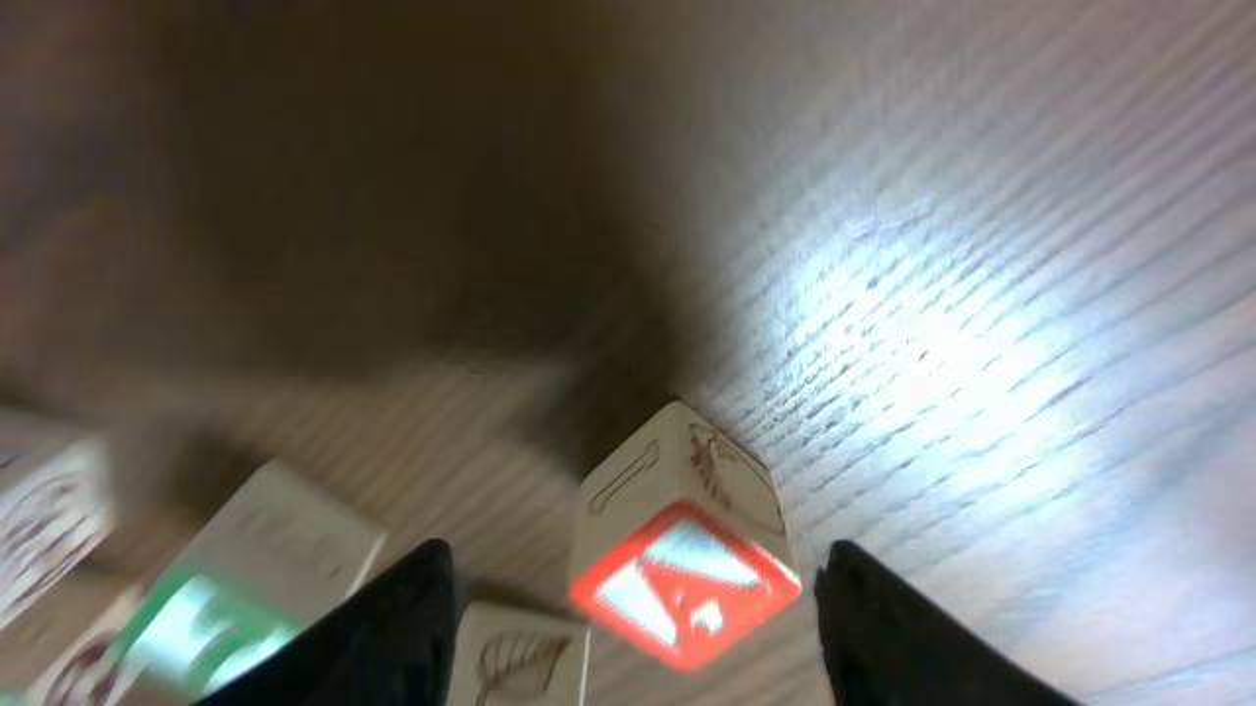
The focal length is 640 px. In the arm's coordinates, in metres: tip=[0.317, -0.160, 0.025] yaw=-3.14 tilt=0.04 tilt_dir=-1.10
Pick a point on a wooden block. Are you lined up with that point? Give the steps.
Wooden block: pixel (53, 461)
Where the gripper would land: (627, 548)
Gap right in the image ≈ -0.113 m
Gap up in the image ≈ 0.000 m
Image right, in the arm's axes = (cos(yaw), sin(yaw)) = (cos(-3.14), sin(-3.14)) = (-1.000, -0.002)
Image up, in the arm's axes = (-sin(yaw), cos(yaw)) = (0.002, -1.000)
Move = gap right × image right + gap up × image up = -0.113 × (-1.000, -0.002) + 0.000 × (0.002, -1.000) = (0.113, 0.000) m
Target = tip + move = (0.317, -0.160) + (0.113, 0.000) = (0.430, -0.160) m
Distance to move = √(0.113² + 0.000²) = 0.113 m
Lined up (within 0.02 m)? 0.113 ≥ 0.02, so no
